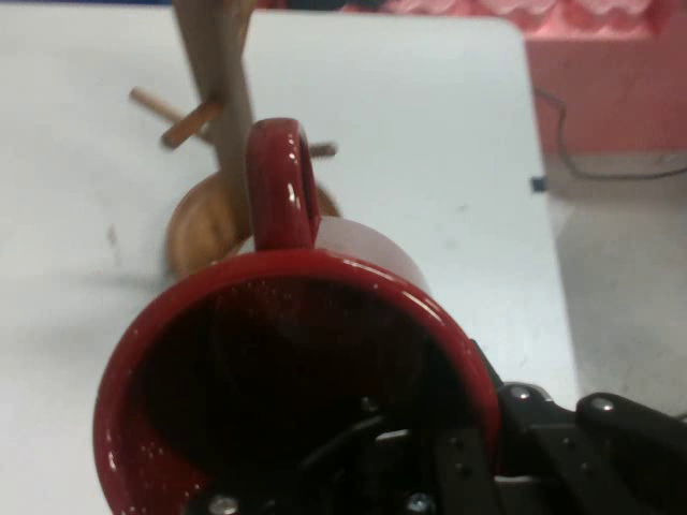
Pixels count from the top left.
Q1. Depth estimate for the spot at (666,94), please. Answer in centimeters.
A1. approx. 117.5 cm

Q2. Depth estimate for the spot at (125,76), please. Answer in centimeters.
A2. approx. 64.3 cm

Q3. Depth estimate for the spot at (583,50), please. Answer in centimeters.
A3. approx. 106.7 cm

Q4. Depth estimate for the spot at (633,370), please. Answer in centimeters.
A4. approx. 114.3 cm

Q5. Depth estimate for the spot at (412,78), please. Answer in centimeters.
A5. approx. 65.2 cm

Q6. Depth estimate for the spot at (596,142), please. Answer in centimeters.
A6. approx. 130.3 cm

